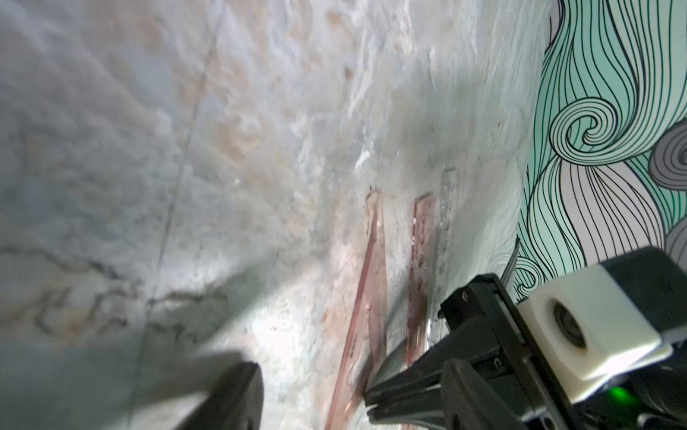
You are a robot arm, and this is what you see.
Is point x=565, y=329 nearer to the point the photo was taken from than point x=499, y=318? Answer: yep
Say the depth of point x=536, y=1. Report lengths in centimetres. Answer: roughly 35.7 cm
depth of point x=413, y=303
Report lengths in centimetres. Answer: roughly 20.8 cm
Point x=333, y=372 and point x=264, y=6: which of them is farther from the lens? Answer: point x=333, y=372
Distance of point x=565, y=329 relative to point x=413, y=303 (centimetres)? Answer: roughly 9.7 cm
